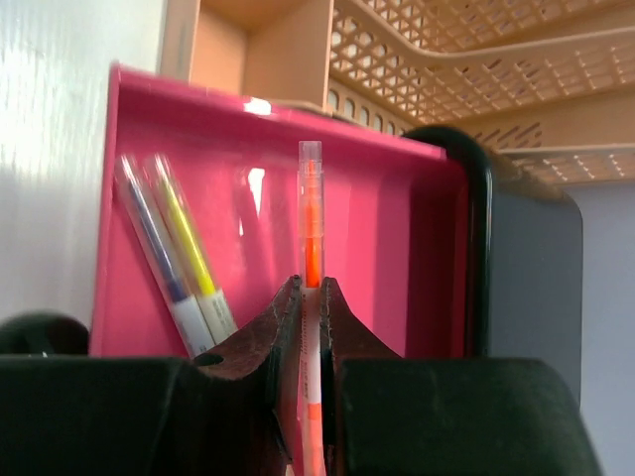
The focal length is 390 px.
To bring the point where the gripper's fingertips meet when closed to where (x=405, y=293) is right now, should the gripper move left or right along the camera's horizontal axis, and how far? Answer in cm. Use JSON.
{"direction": "right", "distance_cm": 4.7}

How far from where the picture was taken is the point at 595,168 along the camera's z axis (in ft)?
1.022

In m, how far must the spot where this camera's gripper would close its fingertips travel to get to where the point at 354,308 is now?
0.044

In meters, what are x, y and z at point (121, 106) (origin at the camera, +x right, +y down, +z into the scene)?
(-0.061, -0.039, 0.116)

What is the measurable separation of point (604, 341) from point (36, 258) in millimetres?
431

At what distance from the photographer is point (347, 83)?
36.2 cm

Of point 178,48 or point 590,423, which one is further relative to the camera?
point 590,423

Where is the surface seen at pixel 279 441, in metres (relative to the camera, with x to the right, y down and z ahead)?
(-0.008, 0.034, 0.064)

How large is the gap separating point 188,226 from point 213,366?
78 mm

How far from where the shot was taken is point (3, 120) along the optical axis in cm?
18.9

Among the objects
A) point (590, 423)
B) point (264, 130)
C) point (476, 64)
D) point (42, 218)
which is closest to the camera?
point (264, 130)

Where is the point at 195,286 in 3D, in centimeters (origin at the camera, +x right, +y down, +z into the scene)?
(-4.6, 1.8, 13.8)

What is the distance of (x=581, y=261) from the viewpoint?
29.3 cm

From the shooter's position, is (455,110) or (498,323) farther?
(455,110)

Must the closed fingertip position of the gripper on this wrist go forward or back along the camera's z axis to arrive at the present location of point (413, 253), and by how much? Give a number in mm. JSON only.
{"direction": "forward", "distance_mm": 55}

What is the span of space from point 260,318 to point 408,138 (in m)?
0.124

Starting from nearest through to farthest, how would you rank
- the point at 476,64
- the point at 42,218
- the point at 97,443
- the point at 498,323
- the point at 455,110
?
the point at 97,443, the point at 498,323, the point at 42,218, the point at 476,64, the point at 455,110

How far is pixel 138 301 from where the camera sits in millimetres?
129

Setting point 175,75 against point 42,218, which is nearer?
point 42,218

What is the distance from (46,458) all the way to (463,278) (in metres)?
0.162

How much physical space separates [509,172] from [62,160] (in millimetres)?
231

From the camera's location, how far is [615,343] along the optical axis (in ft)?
1.107

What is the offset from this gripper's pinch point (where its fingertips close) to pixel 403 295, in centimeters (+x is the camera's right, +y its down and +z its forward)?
(4.6, 1.2, 5.3)

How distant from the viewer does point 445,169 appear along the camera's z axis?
0.180 meters

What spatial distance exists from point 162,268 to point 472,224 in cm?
12.5

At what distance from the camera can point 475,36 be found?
0.417m

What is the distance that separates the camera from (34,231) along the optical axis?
0.648 feet
